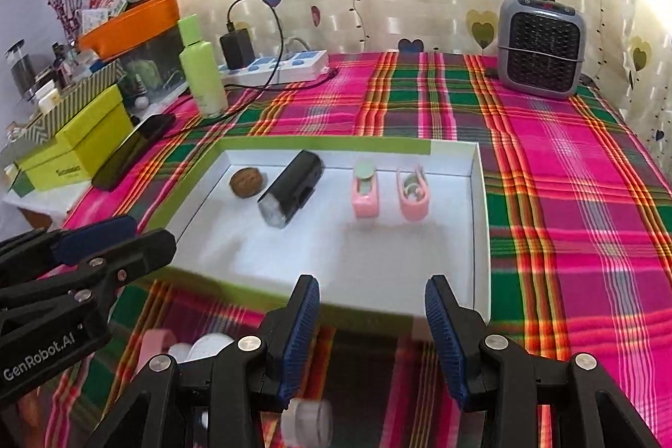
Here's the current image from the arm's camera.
I need the width of the pink clip near (415,194). Report lengths in centimeters. 2.2 cm
Estimate the true distance between the rough brown nut near (246,182) and the pink clip near (415,194). Report lengths in centimeters. 13.9 cm
